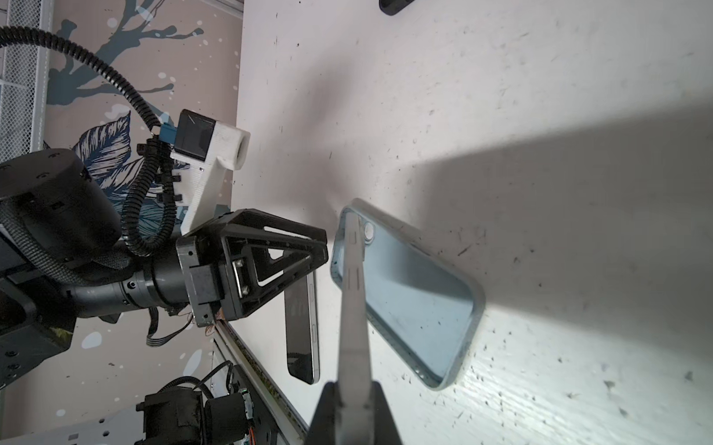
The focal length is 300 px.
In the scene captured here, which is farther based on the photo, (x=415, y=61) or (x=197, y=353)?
(x=197, y=353)

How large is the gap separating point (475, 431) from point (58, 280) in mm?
284

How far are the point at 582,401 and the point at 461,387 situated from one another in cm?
6.4

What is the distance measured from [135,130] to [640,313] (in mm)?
801

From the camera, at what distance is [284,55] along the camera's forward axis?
1.487 ft

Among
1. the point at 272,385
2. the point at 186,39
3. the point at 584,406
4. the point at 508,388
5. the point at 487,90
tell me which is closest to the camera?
the point at 584,406

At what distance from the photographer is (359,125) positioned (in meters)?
0.283

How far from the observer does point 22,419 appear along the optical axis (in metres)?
0.536

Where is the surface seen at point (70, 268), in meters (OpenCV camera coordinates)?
(-0.194, 0.029, 0.197)

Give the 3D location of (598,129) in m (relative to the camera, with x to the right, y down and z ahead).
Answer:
(0.108, -0.039, 0.135)

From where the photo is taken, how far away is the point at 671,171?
0.379 feet

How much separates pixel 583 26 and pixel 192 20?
80.0cm

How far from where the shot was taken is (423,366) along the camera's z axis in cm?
20.4

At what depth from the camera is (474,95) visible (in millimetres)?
186

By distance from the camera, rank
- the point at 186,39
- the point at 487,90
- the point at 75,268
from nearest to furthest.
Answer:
the point at 487,90 → the point at 75,268 → the point at 186,39

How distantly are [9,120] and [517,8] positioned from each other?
72.7 centimetres

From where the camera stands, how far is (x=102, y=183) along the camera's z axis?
595 mm

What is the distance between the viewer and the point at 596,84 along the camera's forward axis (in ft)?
0.448

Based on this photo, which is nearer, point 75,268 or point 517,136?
point 517,136

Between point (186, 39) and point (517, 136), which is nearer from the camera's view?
point (517, 136)

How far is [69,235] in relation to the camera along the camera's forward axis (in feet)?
0.616

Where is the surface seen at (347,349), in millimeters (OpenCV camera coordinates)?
(-2, 30, 74)

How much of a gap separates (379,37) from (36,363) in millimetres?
362
